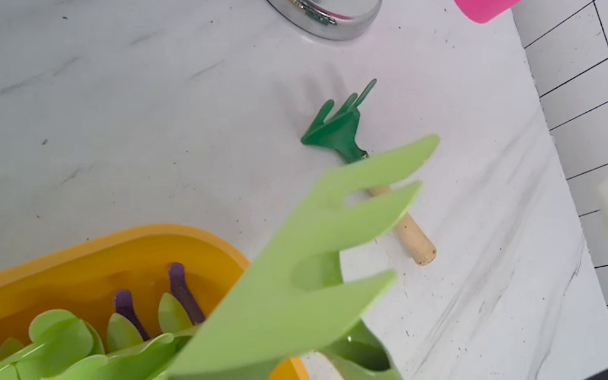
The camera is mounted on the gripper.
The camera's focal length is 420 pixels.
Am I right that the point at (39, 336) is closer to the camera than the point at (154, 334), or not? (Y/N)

Y

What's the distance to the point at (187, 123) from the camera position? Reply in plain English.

About 31.5 cm from the camera.

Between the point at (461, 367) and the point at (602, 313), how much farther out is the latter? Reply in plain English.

It's 16.1 cm farther away.

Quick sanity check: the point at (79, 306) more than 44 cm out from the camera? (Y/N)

N

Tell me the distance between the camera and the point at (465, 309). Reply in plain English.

About 39.5 cm.

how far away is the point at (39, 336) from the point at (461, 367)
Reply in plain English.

They're about 33.0 cm apart.

